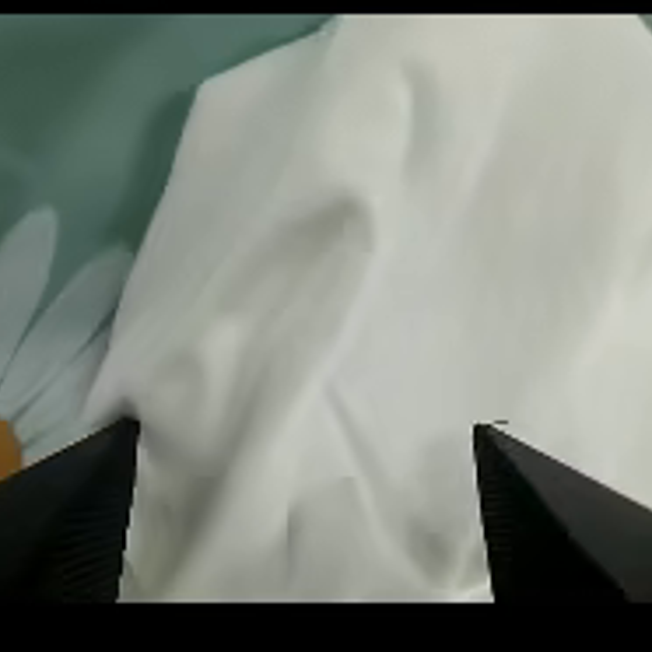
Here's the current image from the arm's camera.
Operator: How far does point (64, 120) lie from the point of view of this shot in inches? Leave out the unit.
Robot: 6.5
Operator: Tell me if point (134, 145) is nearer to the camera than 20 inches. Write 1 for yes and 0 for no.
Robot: 1
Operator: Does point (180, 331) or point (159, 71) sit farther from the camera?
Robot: point (180, 331)
